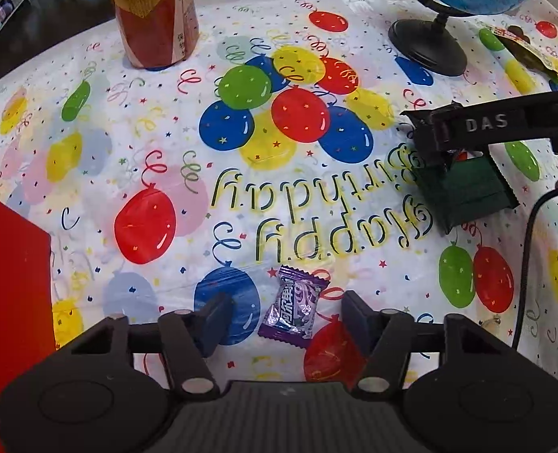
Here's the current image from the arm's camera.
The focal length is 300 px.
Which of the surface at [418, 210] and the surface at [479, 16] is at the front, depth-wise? The surface at [418, 210]
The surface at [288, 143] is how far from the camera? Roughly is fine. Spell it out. Twenty-one centimetres
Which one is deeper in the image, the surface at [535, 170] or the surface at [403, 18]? The surface at [403, 18]
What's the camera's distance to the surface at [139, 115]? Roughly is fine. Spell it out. Twenty-one centimetres
